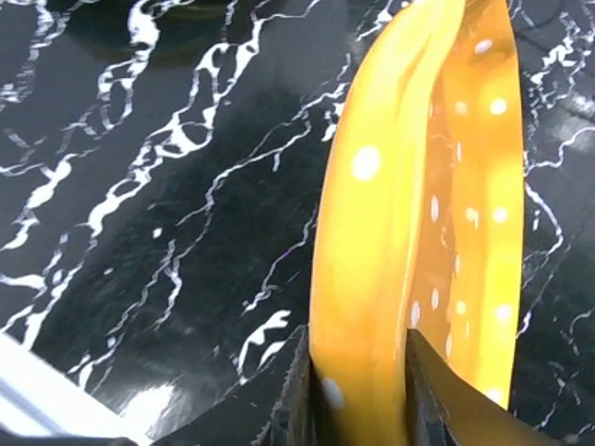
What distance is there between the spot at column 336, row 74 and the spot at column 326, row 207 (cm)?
23.0 centimetres

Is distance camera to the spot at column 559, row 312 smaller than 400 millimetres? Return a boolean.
true

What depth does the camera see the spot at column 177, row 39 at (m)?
0.345 metres

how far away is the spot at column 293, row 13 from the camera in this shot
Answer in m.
0.349 metres

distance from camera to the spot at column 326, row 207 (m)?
0.117 metres

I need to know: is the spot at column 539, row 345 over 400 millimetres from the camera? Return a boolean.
false

